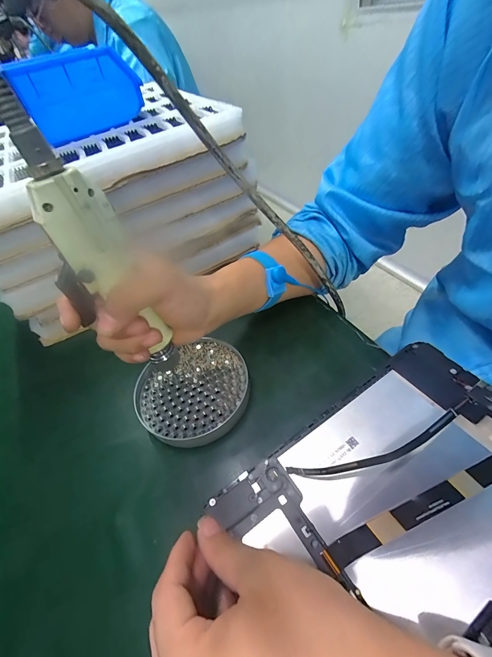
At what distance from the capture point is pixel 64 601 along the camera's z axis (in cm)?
22.7

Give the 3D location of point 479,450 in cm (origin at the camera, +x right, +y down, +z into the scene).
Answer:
(17.0, 8.9, 21.7)

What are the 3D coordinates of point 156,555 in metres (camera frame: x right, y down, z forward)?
(-0.068, 0.172, 0.227)

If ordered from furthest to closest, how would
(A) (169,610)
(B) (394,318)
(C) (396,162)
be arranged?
(B) (394,318)
(C) (396,162)
(A) (169,610)

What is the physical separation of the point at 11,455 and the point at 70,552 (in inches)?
4.69

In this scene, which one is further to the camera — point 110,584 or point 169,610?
point 110,584

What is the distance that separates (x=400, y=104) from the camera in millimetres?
250

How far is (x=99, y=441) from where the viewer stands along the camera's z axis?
0.964ft

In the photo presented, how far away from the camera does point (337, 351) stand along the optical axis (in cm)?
32.4

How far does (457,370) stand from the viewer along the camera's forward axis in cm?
25.8

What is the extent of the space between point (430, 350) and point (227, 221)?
0.957 feet

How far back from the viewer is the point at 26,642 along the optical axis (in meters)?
0.220

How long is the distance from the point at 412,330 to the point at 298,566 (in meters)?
0.333

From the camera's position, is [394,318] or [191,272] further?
[394,318]

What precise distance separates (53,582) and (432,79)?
478 mm

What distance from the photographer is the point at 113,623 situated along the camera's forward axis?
21.0 centimetres

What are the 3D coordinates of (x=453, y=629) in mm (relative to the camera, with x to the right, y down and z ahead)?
(127, 185, 183)

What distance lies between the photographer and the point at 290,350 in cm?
33.7

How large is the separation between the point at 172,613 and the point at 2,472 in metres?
0.247

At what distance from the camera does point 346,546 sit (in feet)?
0.632

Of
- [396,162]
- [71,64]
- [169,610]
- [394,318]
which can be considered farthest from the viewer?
[394,318]

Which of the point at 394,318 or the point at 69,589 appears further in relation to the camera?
the point at 394,318

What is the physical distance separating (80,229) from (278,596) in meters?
0.226
